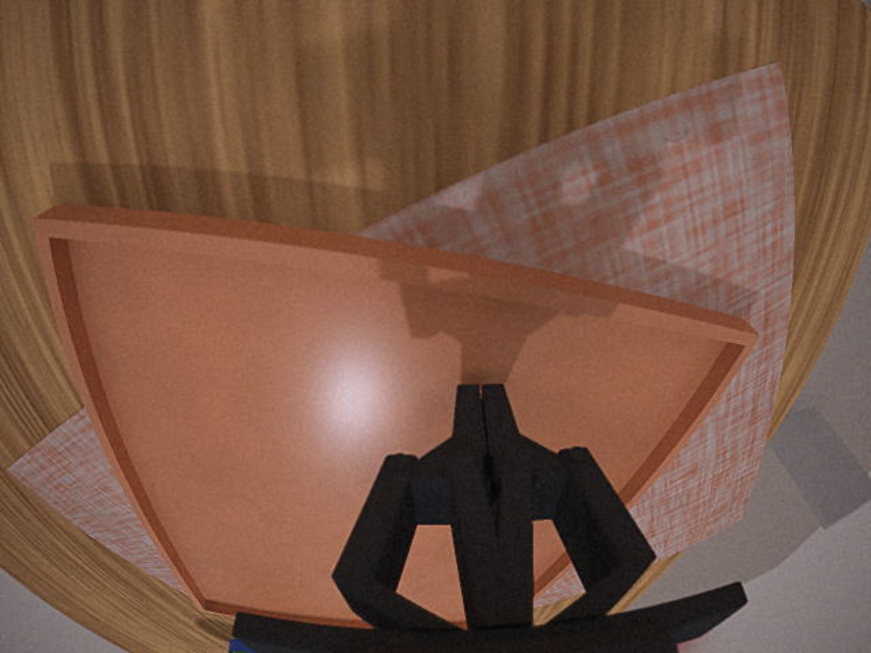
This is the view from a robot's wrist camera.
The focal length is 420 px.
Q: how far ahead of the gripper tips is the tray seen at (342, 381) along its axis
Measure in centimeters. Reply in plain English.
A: The approach-axis offset between the TCP and the tray seen at (342, 381) is 0.6 centimeters.
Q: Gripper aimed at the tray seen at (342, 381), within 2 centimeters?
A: Nope
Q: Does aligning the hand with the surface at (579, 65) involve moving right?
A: Yep
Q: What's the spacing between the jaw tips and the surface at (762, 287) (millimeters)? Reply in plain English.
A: Right now, the surface at (762, 287) is 119 millimeters from the gripper tips.
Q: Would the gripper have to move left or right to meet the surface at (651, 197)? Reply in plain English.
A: Aligning the TCP with the surface at (651, 197) requires a shift to the right.
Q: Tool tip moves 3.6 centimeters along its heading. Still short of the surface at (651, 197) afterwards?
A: Nope
